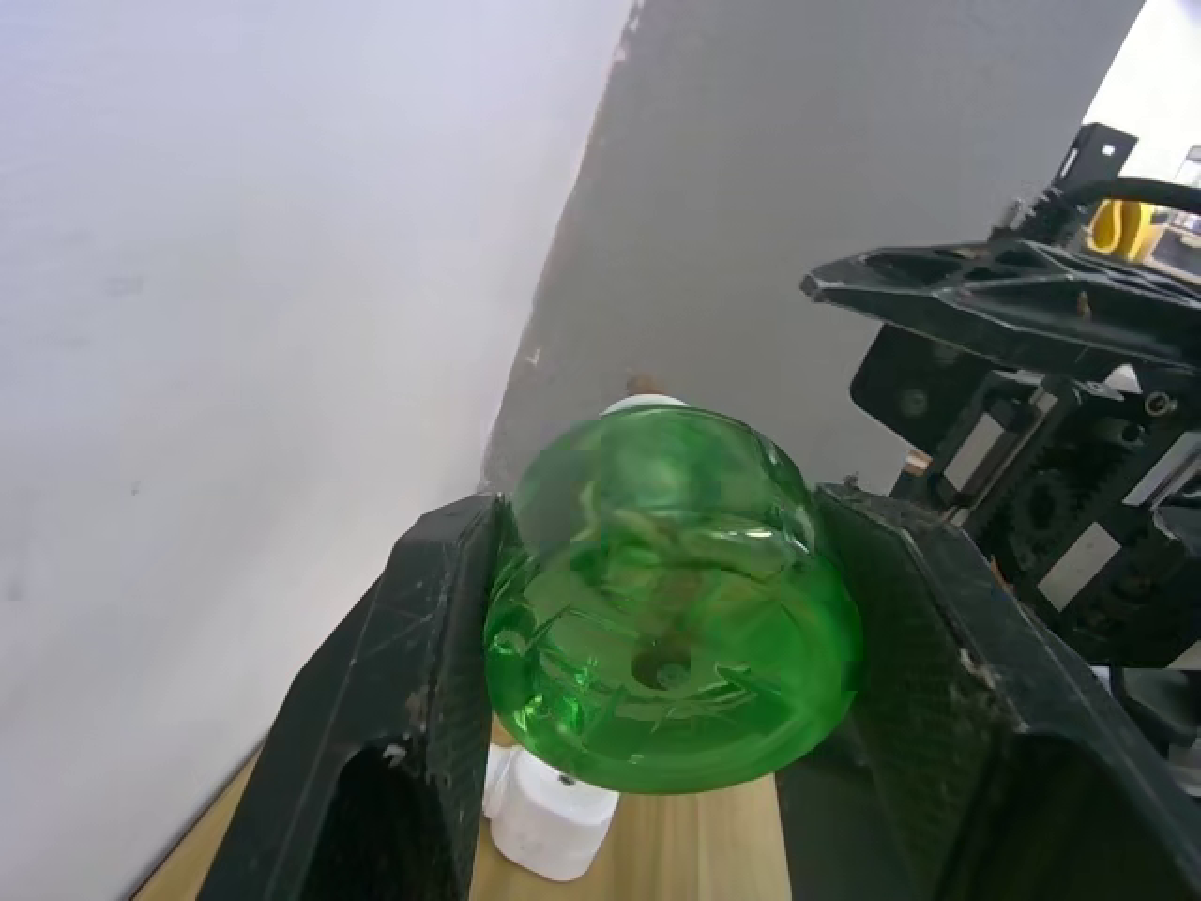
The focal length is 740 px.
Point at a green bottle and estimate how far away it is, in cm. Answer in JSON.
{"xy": [672, 642], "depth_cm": 8.1}
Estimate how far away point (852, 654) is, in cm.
8.0
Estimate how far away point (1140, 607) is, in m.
0.14
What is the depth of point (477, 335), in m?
0.54
